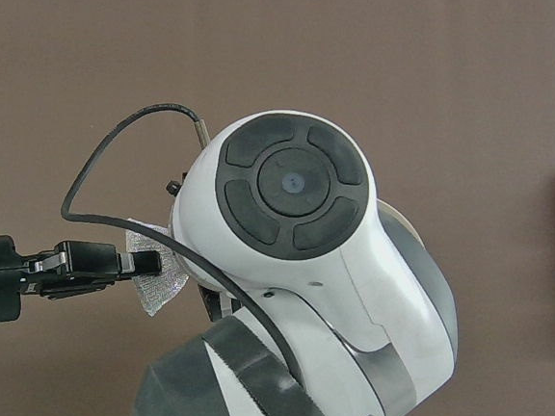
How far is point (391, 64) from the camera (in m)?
0.887
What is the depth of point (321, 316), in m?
0.325
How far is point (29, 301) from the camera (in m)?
0.850
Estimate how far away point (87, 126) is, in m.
0.879
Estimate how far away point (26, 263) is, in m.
0.541
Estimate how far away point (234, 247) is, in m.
0.299
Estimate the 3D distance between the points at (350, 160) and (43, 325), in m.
0.623
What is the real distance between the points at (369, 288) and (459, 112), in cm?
67.2
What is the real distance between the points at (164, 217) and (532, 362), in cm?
50.7
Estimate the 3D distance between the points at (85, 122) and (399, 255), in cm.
62.4
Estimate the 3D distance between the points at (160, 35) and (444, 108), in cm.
39.3
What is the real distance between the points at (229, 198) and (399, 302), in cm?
9.9
